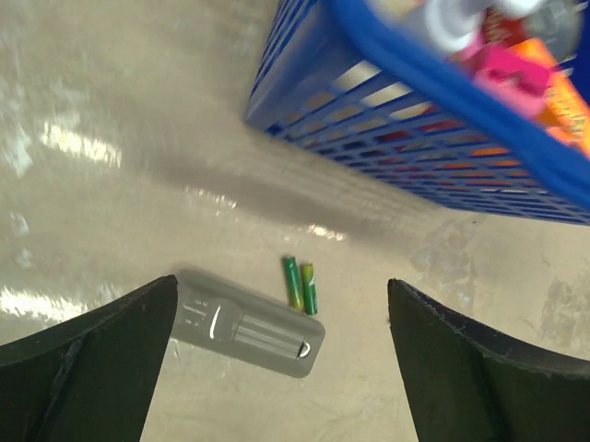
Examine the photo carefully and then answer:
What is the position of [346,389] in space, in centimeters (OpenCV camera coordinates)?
(4.2, 15.4, 33.2)

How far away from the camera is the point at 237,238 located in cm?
28.8

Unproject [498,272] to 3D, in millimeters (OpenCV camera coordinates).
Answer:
(228, 56, 411)

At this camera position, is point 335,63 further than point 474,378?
Yes

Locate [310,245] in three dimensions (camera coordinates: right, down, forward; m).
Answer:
(0.008, 0.019, 0.314)

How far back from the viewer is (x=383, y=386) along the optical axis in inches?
13.77

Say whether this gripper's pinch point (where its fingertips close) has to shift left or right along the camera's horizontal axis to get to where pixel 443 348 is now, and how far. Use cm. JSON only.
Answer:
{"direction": "right", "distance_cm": 4.4}

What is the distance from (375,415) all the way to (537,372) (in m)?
0.336

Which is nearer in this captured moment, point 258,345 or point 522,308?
point 258,345

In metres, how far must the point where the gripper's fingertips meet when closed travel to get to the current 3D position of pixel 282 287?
0.159

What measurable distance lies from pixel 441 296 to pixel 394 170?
0.173m

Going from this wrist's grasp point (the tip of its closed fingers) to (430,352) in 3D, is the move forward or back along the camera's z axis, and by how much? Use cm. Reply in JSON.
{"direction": "back", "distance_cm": 4.9}

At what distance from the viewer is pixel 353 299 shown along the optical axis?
0.333m

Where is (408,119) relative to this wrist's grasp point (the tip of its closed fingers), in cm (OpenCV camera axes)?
(5.7, -7.2, 1.5)

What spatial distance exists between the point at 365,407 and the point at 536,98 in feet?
0.969

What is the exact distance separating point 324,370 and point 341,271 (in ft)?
0.298

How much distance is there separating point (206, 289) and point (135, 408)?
15.8 cm

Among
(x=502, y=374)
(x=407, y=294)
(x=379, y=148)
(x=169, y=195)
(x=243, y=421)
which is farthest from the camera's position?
(x=243, y=421)

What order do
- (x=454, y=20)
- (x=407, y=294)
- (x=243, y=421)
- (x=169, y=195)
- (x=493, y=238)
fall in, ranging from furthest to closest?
(x=493, y=238), (x=243, y=421), (x=169, y=195), (x=454, y=20), (x=407, y=294)

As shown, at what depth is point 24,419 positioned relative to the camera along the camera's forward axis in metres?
0.066

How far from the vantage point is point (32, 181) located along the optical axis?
0.764 ft

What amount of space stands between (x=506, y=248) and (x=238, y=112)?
33.8 cm

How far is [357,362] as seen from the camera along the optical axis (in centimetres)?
33.6

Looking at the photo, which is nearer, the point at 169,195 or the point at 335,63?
the point at 335,63

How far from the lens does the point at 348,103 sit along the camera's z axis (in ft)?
0.539

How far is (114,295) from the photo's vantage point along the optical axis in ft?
0.832

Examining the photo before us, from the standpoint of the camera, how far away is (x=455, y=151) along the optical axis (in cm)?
17.8
